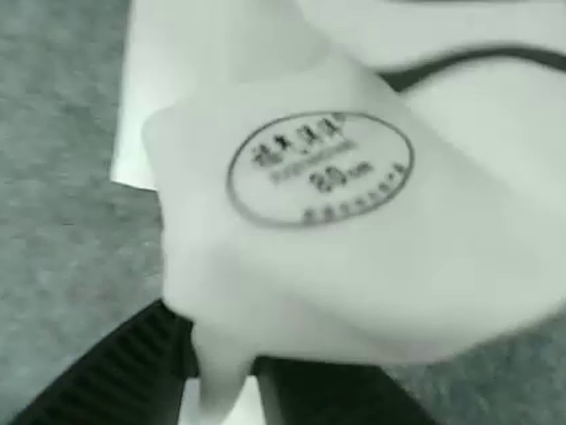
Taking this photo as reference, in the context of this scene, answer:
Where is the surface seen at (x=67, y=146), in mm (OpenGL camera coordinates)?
(-74, 22, -204)

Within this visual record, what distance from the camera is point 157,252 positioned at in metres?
0.214

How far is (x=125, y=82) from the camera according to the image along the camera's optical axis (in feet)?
0.644

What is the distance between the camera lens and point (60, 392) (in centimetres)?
9.4

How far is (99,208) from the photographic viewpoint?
21.0 centimetres

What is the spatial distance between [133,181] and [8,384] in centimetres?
9.7

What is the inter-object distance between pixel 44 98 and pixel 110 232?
51 millimetres

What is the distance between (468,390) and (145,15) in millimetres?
174

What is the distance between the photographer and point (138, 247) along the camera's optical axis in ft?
0.702

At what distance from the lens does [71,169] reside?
0.676 feet

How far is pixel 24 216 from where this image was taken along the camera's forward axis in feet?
0.694

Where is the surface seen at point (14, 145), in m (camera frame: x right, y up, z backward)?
(-0.092, 0.023, -0.204)

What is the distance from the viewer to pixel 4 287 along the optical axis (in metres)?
0.220

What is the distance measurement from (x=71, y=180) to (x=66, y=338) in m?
0.062

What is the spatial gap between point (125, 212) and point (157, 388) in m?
0.120

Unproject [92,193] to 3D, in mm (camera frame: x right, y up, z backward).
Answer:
(-66, 7, -208)

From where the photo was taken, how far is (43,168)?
206 mm

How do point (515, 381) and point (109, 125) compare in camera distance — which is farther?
point (515, 381)

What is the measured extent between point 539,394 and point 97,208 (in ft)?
0.570

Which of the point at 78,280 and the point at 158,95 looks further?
the point at 78,280
